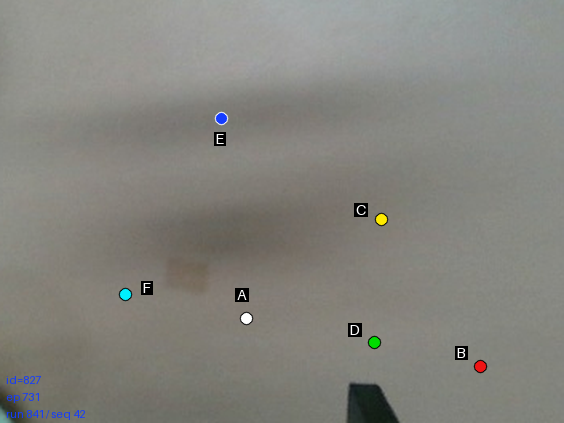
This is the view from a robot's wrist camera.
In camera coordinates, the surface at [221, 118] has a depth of 41.0 cm.
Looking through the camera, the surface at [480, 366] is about 45.7 cm away.
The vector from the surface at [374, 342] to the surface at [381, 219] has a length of 9.1 cm.
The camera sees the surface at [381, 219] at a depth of 42.8 cm.
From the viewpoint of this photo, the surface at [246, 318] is 44.9 cm away.
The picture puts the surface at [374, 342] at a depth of 45.3 cm.
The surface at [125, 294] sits 44.6 cm from the camera.
